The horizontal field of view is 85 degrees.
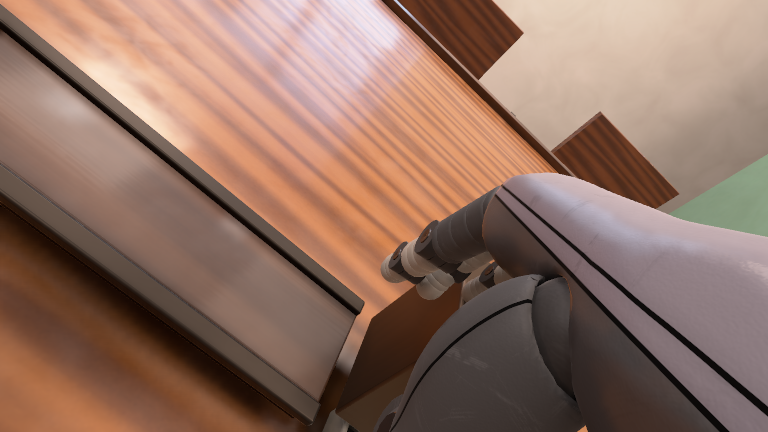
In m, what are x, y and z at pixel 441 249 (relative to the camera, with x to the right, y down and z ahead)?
(0.021, 0.012, 0.154)

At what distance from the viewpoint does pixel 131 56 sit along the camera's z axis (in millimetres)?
358

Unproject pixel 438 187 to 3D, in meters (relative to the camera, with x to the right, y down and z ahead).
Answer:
(0.078, -0.041, 0.598)

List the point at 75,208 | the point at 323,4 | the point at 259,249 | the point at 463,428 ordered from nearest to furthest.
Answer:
the point at 463,428 → the point at 75,208 → the point at 259,249 → the point at 323,4

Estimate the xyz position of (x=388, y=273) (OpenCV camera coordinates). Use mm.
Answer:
(2, 27, 194)

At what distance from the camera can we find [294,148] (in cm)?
42.9

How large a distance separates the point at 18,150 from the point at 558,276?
0.27m

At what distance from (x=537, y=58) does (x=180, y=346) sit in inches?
151.20

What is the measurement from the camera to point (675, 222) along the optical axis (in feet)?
0.23

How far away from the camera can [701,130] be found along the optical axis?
11.420 ft

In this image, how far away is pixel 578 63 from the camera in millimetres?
3465

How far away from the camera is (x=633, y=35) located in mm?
3276

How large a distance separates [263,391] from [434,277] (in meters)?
0.11

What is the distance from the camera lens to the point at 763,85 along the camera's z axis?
3225mm

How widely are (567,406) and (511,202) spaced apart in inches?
2.07

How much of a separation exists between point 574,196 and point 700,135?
4349 mm

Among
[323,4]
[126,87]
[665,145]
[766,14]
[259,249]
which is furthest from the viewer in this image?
[665,145]

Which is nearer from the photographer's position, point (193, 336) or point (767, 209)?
point (193, 336)

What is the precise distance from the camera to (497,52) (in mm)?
1760

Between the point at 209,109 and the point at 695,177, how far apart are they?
4.39m

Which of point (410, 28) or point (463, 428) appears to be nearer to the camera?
point (463, 428)

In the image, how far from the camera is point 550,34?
3413 millimetres

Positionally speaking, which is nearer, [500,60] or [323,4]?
[323,4]
